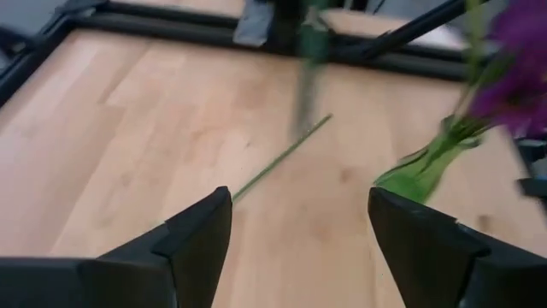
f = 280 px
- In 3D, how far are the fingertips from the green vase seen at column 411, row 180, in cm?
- 24.2 cm
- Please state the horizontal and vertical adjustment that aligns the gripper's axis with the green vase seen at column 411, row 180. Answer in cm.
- right: 14.0 cm / down: 7.4 cm
